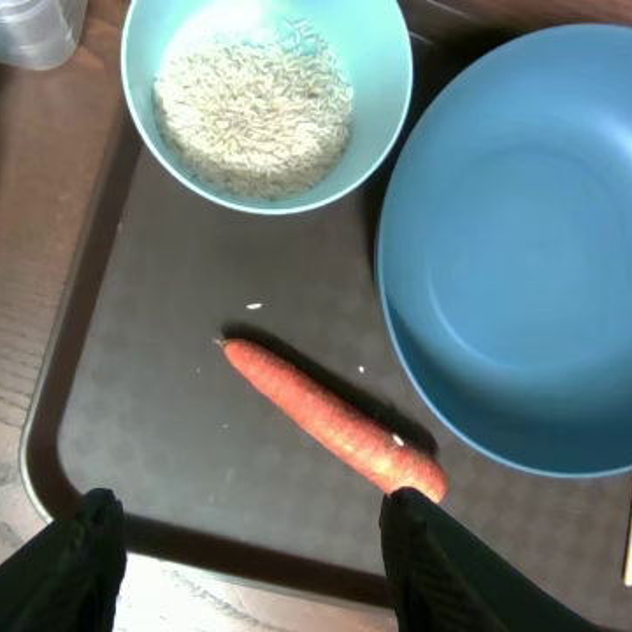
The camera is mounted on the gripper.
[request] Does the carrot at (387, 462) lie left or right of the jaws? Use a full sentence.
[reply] Horizontally, the carrot at (387, 462) is offset from the gripper to the right.
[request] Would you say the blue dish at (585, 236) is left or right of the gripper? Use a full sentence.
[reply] In the photo, the blue dish at (585, 236) is found to the right of the gripper.
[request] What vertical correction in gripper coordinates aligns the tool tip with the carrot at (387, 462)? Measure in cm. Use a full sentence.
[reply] In the gripper's frame, the vertical correction needed to align with the carrot at (387, 462) is 11 centimeters down.
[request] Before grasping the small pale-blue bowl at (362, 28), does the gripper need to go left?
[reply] No
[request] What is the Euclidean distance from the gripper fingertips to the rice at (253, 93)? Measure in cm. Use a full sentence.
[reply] The gap between the jaw tips and the rice at (253, 93) is about 21 centimeters.
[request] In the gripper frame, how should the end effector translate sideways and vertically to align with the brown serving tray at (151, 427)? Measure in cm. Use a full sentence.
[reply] The alignment correction needed for the brown serving tray at (151, 427) in the end effector's frame is 5 centimeters left and 10 centimeters down.
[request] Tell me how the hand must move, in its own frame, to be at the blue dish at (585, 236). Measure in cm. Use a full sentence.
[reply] The TCP reaches the blue dish at (585, 236) after a tool-frame translation of 18 centimeters right, 2 centimeters down and 22 centimeters forward.
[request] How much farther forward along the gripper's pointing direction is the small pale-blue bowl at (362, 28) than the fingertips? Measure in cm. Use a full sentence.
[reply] The fingertips would draw level with the small pale-blue bowl at (362, 28) after a forward move of 21 centimeters.
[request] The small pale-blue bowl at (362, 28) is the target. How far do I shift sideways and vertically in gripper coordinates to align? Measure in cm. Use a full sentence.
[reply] In the gripper's frame, pointing the fingers straight at the small pale-blue bowl at (362, 28) calls for a shift of 5 centimeters right and 8 centimeters up.
